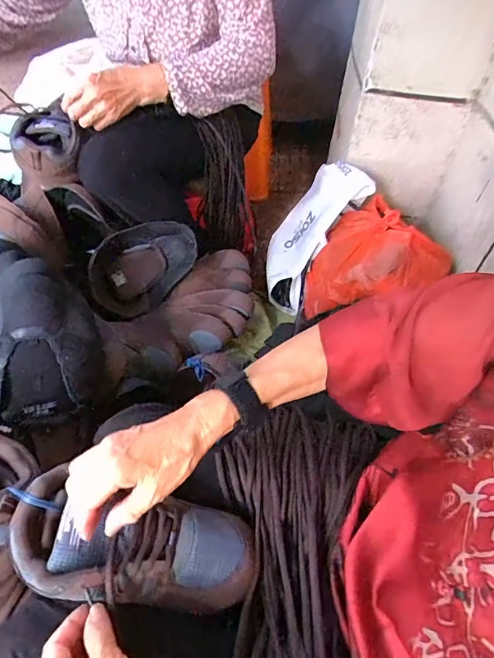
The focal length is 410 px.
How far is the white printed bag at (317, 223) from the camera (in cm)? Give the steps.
Endpoints: (355, 166), (269, 301)
True size: about 38.1 cm
Size in pixels = sqrt((355 - 269)^2 + (301 - 166)^2) = 160 px
Depth = focal length * true size / size in pixels = 410 * 38.1 / 160 = 97.6 cm
